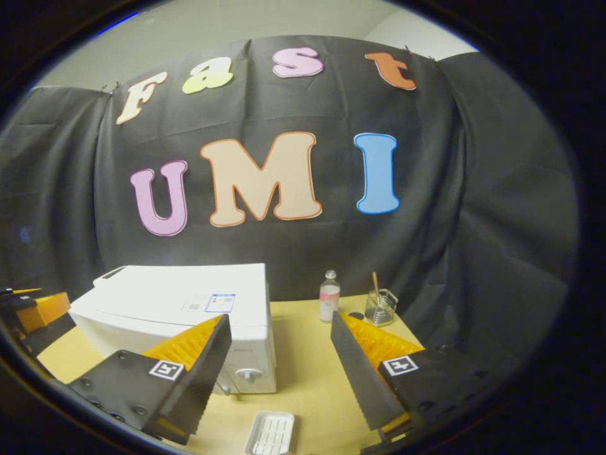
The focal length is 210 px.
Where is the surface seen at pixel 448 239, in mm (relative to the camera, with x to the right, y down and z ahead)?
(582, 46, 647)

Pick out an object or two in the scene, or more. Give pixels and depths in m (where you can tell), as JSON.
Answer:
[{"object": "small bottle", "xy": [328, 297], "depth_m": 0.534}, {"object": "white ridged tray", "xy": [271, 435]}, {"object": "table", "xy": [309, 373], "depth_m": 0.355}, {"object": "microwave", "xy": [182, 303], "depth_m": 0.281}, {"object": "stick", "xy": [379, 305], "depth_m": 0.516}]

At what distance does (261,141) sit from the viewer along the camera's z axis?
1.813 ft

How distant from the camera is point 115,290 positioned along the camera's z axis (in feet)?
0.898

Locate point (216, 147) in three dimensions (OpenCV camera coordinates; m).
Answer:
(-0.262, -0.287, 0.545)

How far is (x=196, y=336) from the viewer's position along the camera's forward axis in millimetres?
94

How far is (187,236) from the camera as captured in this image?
1.981 feet

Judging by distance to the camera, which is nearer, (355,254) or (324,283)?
(324,283)

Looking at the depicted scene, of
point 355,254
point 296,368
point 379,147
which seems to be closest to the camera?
point 296,368

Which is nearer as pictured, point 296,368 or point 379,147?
point 296,368

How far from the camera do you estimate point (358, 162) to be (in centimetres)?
58.4

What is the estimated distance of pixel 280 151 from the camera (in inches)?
22.19

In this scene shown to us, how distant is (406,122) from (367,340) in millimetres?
747

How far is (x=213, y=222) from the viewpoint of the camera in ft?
1.968

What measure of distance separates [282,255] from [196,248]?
0.295 meters

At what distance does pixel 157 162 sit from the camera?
0.535 m

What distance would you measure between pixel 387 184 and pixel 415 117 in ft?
1.083

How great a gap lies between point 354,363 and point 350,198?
57.0cm
